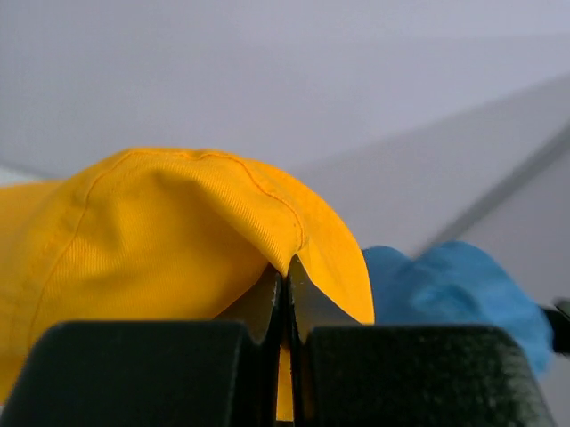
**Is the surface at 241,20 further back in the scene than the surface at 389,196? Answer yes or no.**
No

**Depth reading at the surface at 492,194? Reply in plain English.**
The camera sees the surface at 492,194 at a depth of 1.016 m.

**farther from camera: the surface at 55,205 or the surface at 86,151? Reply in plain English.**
For the surface at 55,205 versus the surface at 86,151, the deeper object is the surface at 86,151.

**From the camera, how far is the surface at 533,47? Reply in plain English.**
The z-distance from the camera to the surface at 533,47 is 0.702 m.

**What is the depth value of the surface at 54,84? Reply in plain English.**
Along the camera's viewing axis, the surface at 54,84 is 0.590 m out.

